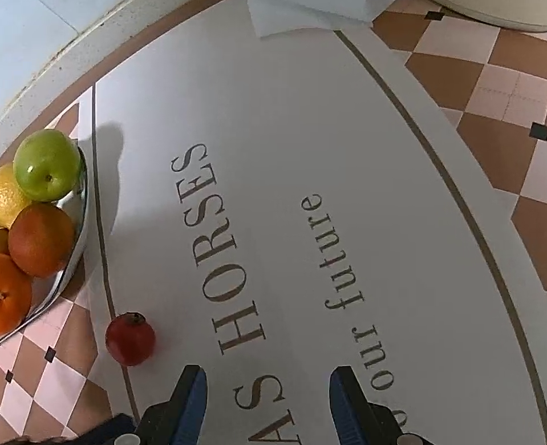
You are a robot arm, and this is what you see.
The estimated depth of the green apple near (x=47, y=164) from the camera is 208 mm.
Comparing how far the point at (x=446, y=389) and the lemon near (x=1, y=194) are from the camera, the farther is the lemon near (x=1, y=194).
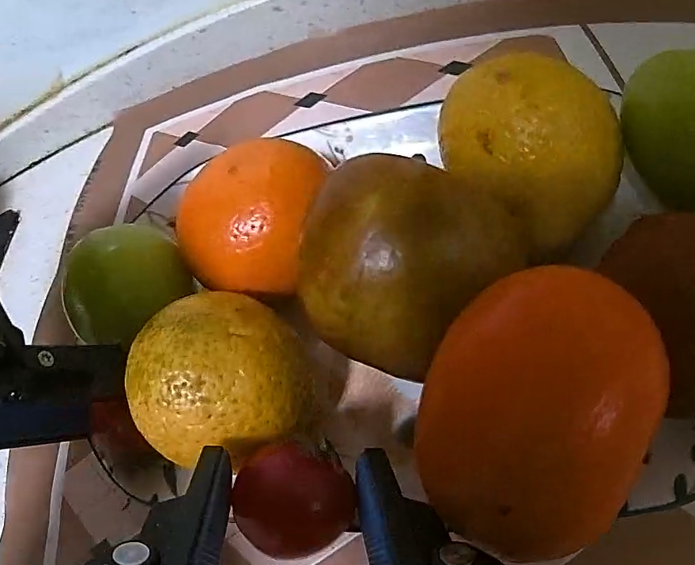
The estimated depth of the red fruit near (x=293, y=498) from the camera is 101 mm.
Comparing how far the large orange near (x=541, y=413) and the yellow citrus near (x=220, y=377) are from the camera, the farther is the yellow citrus.
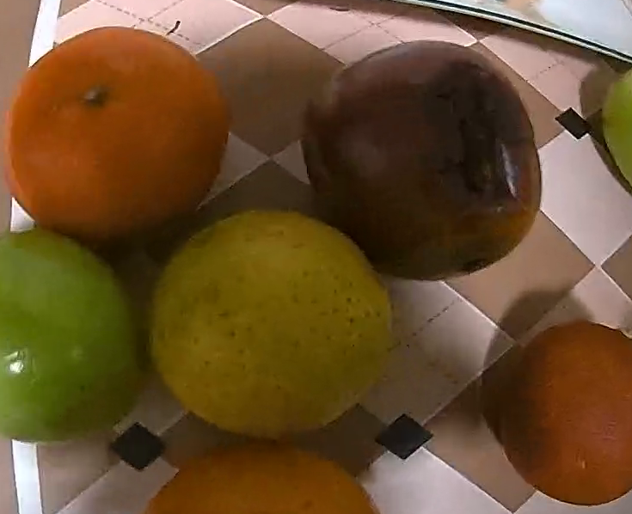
The estimated depth of the green apple near (x=31, y=333) from the camera is 102 mm.
